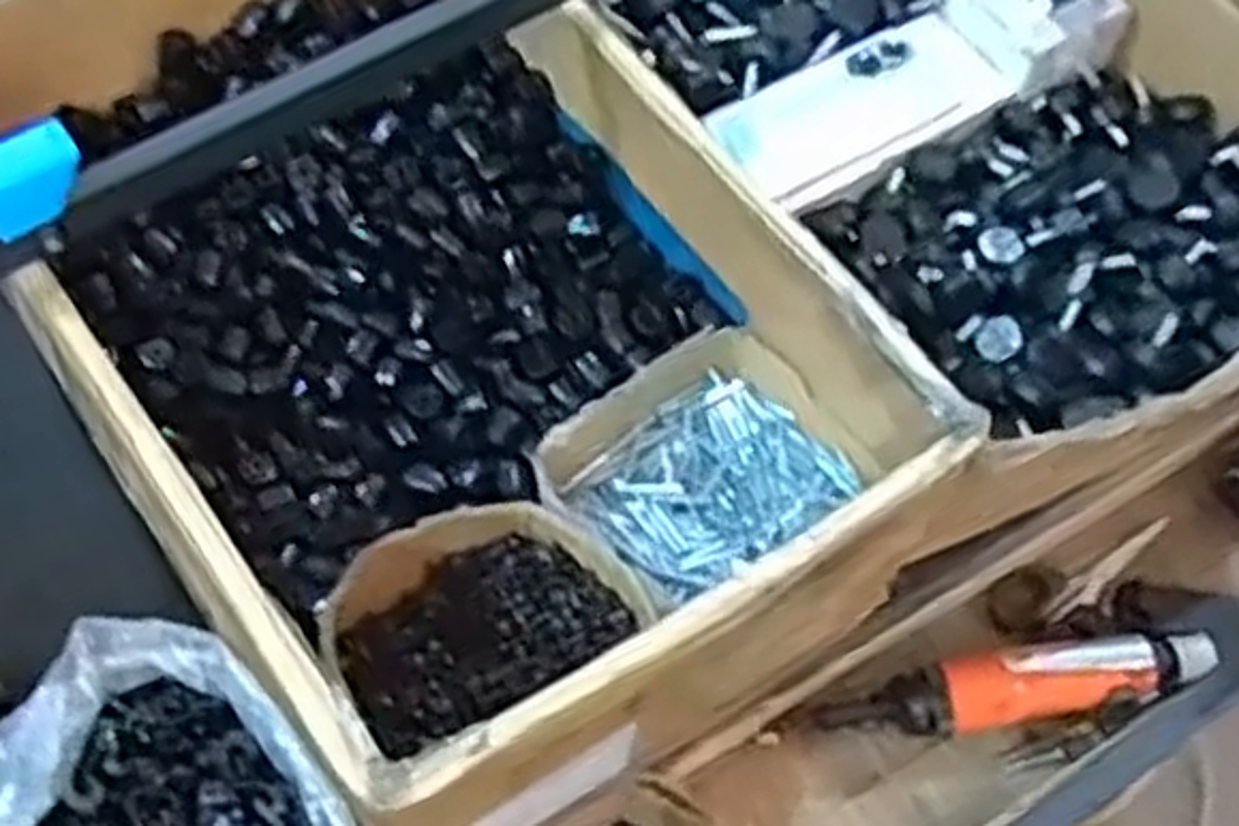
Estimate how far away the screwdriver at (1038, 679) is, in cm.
81.1
